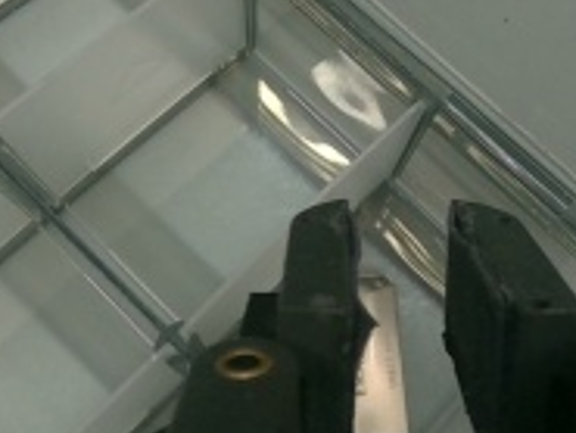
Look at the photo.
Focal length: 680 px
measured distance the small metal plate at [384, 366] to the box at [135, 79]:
7.9 cm
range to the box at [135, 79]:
14.2 cm
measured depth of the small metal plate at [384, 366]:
14.2 cm
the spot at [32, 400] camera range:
14.6 cm
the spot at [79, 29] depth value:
17.2 cm
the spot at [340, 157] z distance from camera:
16.5 cm
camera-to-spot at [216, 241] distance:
15.7 cm
